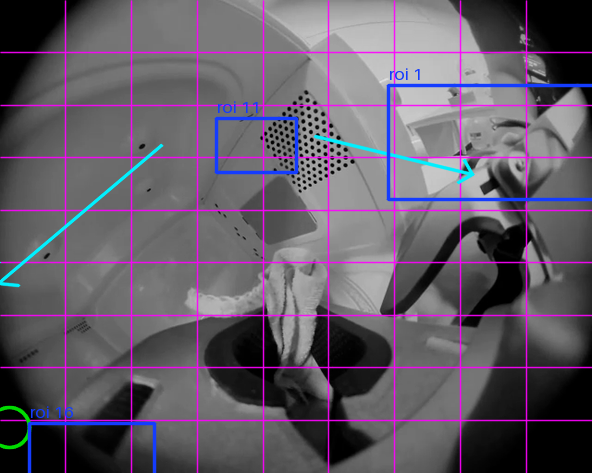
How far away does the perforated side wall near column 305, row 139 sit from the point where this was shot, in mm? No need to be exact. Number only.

95

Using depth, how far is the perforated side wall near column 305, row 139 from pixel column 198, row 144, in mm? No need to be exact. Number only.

95

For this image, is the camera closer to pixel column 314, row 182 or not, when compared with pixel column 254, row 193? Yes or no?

Yes

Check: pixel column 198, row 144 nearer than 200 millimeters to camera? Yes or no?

Yes

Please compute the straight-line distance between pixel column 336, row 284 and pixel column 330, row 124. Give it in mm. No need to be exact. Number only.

141

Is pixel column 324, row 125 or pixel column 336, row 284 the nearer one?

pixel column 324, row 125

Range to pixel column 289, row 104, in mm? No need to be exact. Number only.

80

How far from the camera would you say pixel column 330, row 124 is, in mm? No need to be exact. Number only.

80

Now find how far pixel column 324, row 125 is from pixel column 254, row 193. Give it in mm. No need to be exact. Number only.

103

